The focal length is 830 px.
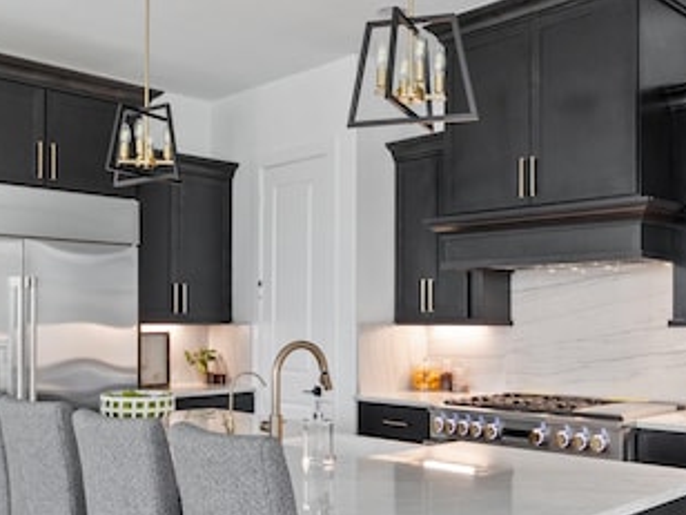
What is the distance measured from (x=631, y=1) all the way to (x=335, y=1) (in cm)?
159

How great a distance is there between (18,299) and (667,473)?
383 centimetres

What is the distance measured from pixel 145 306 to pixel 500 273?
247cm

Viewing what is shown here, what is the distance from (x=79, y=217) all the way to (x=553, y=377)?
298 cm

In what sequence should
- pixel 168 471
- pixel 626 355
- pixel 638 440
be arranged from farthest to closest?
pixel 626 355
pixel 638 440
pixel 168 471

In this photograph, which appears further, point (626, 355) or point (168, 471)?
point (626, 355)

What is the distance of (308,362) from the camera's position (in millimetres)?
5620

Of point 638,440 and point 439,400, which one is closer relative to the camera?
point 638,440

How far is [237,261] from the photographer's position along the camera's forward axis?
6313mm

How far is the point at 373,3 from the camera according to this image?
4504 millimetres

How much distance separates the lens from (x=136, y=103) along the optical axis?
18.7ft

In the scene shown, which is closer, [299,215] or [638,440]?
[638,440]

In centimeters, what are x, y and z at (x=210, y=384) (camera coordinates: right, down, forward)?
(-94, 93, 616)

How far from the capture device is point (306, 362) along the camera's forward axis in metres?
5.67

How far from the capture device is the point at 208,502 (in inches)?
77.1

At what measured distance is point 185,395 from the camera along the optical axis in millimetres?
5643

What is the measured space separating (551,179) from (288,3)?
1.72 metres

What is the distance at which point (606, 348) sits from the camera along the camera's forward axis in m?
4.33

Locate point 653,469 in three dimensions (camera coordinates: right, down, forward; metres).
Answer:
(0.94, 0.64, 2.36)

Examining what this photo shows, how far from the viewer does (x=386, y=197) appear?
5327mm

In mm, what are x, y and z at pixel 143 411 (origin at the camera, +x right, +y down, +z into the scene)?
(-729, 577, 3196)

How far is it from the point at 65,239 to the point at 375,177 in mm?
1870

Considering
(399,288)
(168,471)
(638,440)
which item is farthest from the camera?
(399,288)
